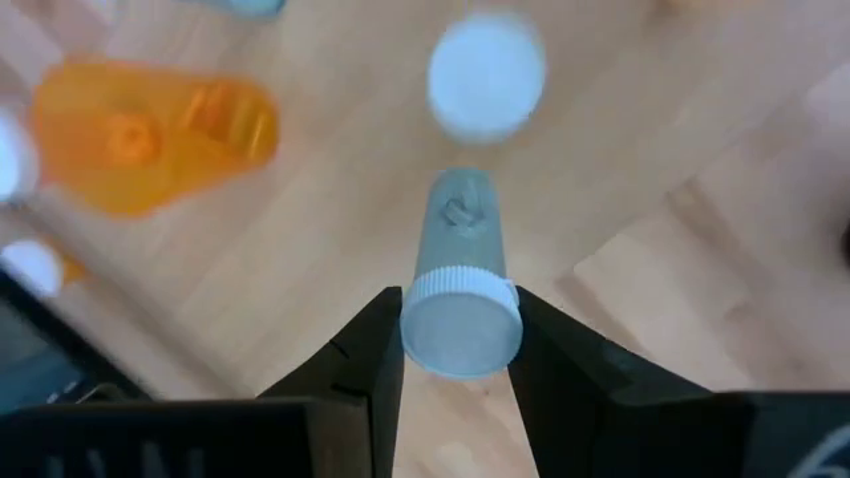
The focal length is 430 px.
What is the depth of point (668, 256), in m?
0.31
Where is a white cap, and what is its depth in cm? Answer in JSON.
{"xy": [461, 320], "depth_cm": 8.8}
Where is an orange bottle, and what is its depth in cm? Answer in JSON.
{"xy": [149, 132], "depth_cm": 11.6}
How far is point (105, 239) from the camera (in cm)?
20.6
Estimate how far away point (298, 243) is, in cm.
19.1
